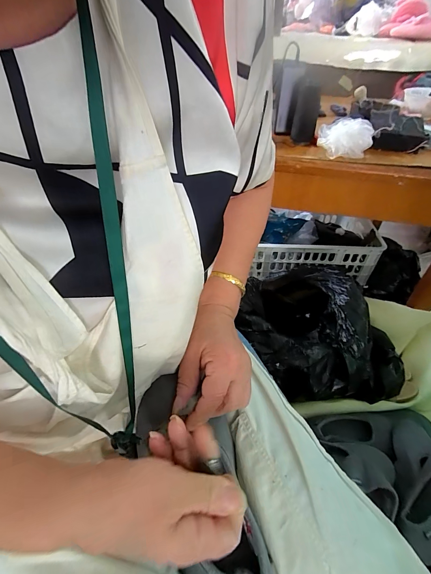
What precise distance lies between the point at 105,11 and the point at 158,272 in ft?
0.46

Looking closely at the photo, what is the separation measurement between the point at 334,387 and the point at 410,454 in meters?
0.20

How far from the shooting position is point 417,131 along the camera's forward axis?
566 mm

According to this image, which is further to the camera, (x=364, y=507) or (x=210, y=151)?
(x=364, y=507)

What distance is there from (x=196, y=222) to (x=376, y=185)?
0.49 meters

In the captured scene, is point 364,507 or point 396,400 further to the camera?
point 396,400

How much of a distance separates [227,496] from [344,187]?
564 millimetres

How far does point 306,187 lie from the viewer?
23.25 inches

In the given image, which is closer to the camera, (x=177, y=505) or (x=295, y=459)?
(x=177, y=505)

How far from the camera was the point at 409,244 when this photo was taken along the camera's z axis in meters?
1.34

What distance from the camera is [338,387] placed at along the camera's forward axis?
0.61 meters

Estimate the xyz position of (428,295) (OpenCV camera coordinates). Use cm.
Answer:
(52.3, 2.1, 69.5)

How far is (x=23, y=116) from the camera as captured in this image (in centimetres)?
12.4

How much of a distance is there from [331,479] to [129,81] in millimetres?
373

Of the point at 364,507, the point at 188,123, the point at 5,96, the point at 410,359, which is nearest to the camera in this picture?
the point at 5,96

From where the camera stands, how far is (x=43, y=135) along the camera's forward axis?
13.3 cm

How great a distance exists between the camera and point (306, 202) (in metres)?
0.60

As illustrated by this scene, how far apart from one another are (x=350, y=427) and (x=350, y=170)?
1.836 ft

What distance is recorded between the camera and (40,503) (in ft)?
0.59

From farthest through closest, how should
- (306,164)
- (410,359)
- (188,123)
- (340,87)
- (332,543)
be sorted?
(340,87)
(410,359)
(306,164)
(332,543)
(188,123)

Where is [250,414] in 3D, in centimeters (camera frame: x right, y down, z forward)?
(4.0, 14.4, 32.0)

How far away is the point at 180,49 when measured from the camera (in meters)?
0.15

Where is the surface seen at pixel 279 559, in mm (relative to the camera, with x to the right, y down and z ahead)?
(57, 242, 251)
